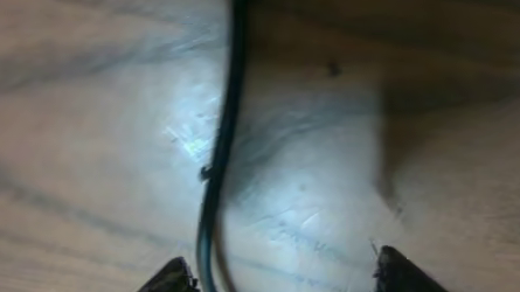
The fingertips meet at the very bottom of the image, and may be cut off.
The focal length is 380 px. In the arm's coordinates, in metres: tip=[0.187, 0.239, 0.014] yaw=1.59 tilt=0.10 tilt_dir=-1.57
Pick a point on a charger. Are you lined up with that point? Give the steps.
Charger: pixel (230, 117)
Spot straight below the gripper: (281, 223)
Error right in the image: about -0.014 m
Error up in the image: about 0.036 m
Image right, in the arm's axes = (cos(yaw), sin(yaw)) = (cos(1.59), sin(1.59)) = (-0.019, 1.000)
Image up, in the arm's axes = (-sin(yaw), cos(yaw)) = (-1.000, -0.019)
Move = error right * image right + error up * image up = -0.014 * (-0.019, 1.000) + 0.036 * (-1.000, -0.019) = (-0.036, -0.015) m
New position = tip + move = (0.187, 0.239) + (-0.036, -0.015) = (0.151, 0.224) m
Distance to move = sqrt((-0.036)^2 + (-0.015)^2) = 0.039 m
Lined up (within 0.02 m)? 0.039 >= 0.02, so no
